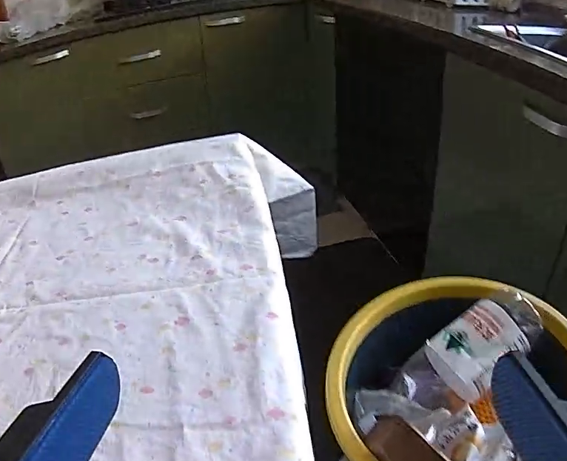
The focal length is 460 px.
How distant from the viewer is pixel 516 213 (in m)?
0.752

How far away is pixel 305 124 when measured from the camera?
180.1cm

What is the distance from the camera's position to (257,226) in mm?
427

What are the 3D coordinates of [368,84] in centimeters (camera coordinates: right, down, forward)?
(23.6, -41.2, 122.2)

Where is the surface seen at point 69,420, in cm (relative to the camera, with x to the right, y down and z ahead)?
(-4.6, 4.0, 8.3)

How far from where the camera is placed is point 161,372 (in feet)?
0.973

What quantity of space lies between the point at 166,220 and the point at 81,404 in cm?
37.1

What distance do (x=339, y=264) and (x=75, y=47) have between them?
1.182m

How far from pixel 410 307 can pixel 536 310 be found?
117 millimetres

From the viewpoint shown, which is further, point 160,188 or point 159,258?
point 160,188

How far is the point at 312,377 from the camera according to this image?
1.072 metres

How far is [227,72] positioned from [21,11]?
955 millimetres

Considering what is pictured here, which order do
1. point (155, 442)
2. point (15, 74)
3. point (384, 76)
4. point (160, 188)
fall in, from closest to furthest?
point (155, 442) < point (160, 188) < point (384, 76) < point (15, 74)

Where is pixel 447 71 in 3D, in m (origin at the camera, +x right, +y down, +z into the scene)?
(0.332, -0.325, 0.849)

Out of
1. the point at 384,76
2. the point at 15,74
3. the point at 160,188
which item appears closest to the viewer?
the point at 160,188

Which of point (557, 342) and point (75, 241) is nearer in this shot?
point (557, 342)

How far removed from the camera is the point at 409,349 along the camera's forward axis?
1.377 feet

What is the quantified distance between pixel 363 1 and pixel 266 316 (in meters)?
1.194

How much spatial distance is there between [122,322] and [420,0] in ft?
4.277

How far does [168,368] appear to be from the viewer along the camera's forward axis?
11.75 inches

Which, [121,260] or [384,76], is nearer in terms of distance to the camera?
[121,260]

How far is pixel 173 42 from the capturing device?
1.493m

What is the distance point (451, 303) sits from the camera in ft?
1.338
